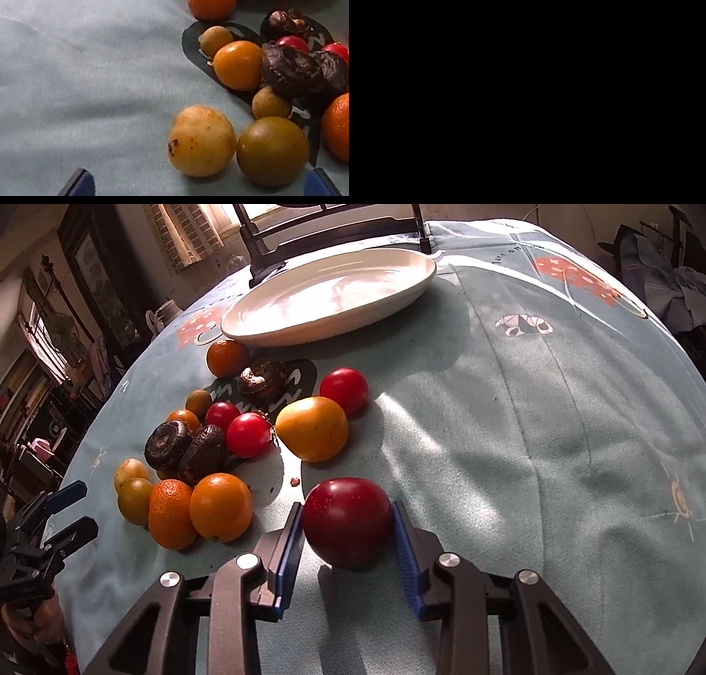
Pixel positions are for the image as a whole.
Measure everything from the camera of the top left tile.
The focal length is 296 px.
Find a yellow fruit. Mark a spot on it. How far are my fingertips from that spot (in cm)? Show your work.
Where the fingertips would meet: pixel (198, 167), depth ~ 13.1 cm
Yellow fruit: pixel (201, 141), depth ~ 14.7 cm
Ahead = object depth - fingertip depth = 14.7 - 13.1 = 1.6 cm
Right of the fingertips ~ 0.2 cm
Down from the fingertips ~ -0.9 cm
Distance = sqrt(ahead**2 + right**2 + down**2) = sqrt(1.6**2 + 0.2**2 + (-0.9)**2) = 1.8 cm
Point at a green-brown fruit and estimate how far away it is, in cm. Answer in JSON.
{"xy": [273, 150], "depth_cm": 14.7}
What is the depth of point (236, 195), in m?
0.16
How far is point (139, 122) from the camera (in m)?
0.19
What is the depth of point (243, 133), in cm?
15.7
